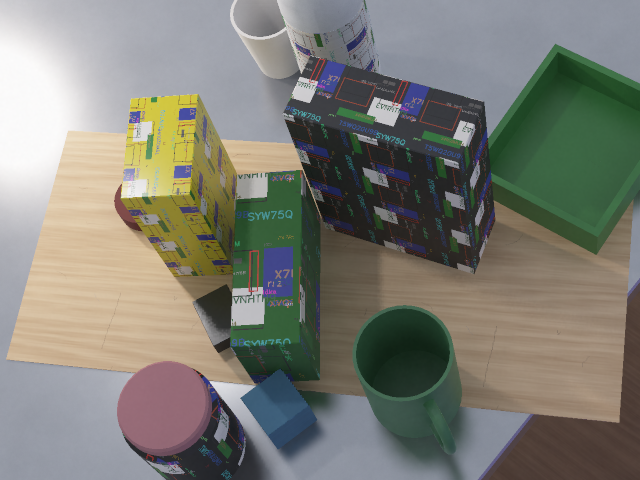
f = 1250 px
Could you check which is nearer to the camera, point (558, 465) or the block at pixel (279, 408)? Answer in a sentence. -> Between the block at pixel (279, 408) and point (558, 465), the nearer to the camera turns out to be the block at pixel (279, 408).
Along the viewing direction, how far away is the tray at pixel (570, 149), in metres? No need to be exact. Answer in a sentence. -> The distance between the lens and the tray at pixel (570, 149) is 1.17 m.
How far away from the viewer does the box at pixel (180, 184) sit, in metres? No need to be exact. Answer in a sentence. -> The camera sees the box at pixel (180, 184) at a depth of 1.03 m.
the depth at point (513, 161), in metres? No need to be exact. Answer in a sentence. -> Seen from the camera, point (513, 161) lies at a depth of 1.17 m.
